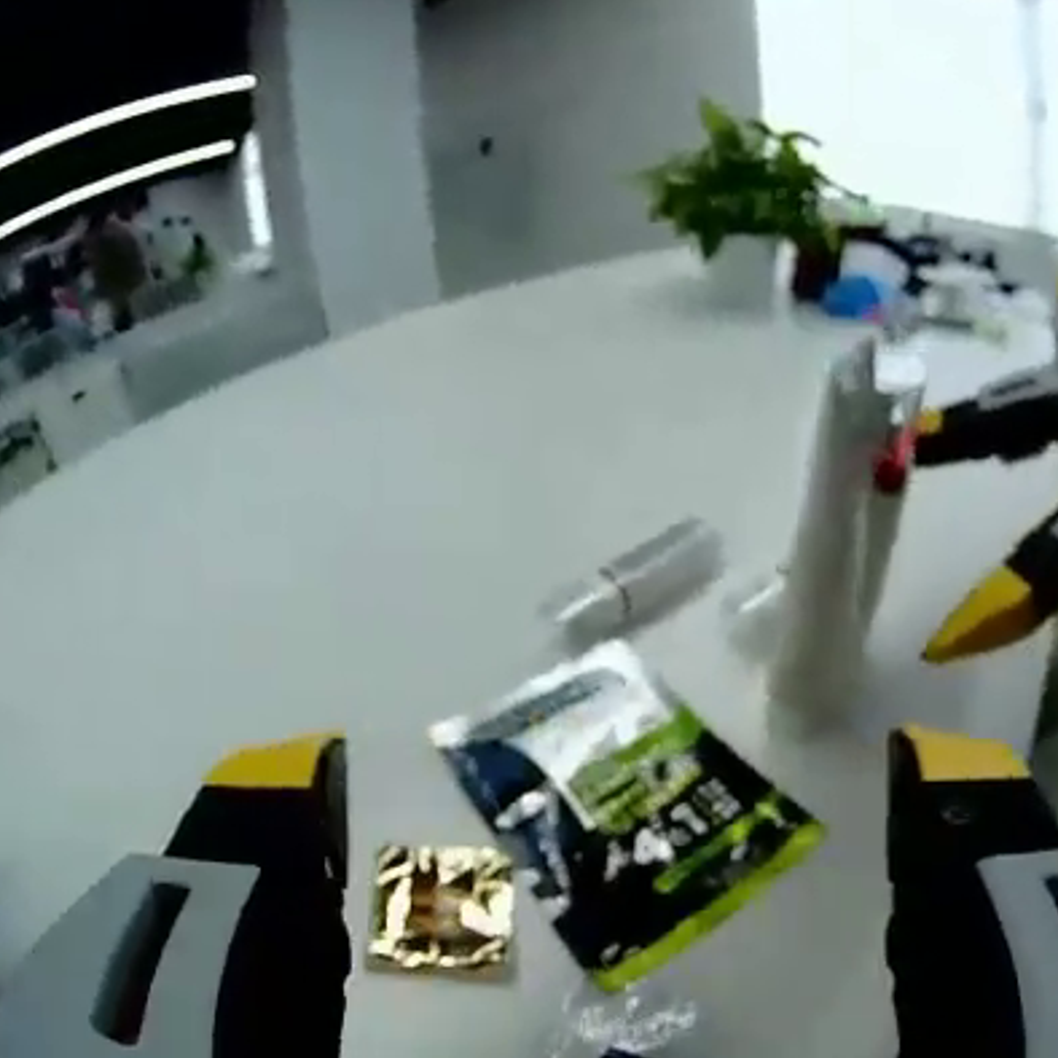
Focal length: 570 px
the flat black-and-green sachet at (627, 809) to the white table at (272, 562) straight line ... 13.2 inches
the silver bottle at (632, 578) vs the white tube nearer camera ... The white tube
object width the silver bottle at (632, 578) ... 1.8 inches
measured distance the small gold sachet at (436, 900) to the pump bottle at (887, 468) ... 10.3 inches
